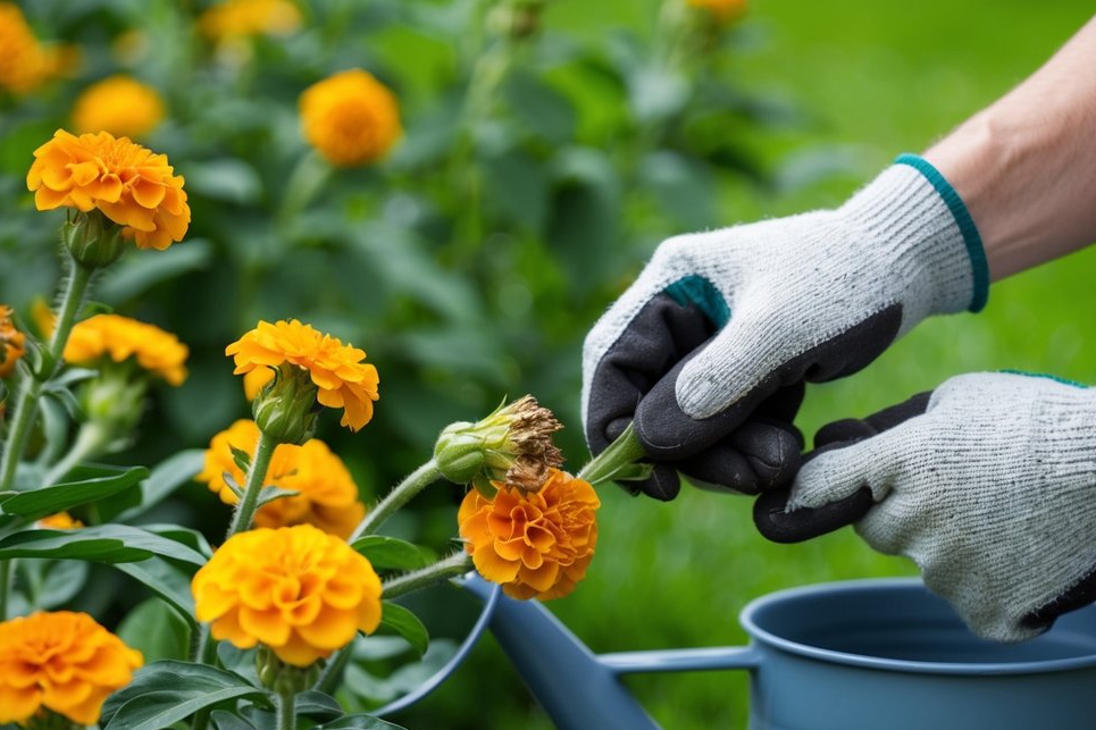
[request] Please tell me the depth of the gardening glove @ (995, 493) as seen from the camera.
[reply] I'd say 91.7 cm.
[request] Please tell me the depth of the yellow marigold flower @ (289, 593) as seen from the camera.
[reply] I'd say 76.9 cm.
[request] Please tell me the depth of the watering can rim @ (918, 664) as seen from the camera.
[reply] I'd say 90.3 cm.
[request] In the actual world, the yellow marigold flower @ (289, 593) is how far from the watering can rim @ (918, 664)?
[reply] About 27.6 cm, straight-line.
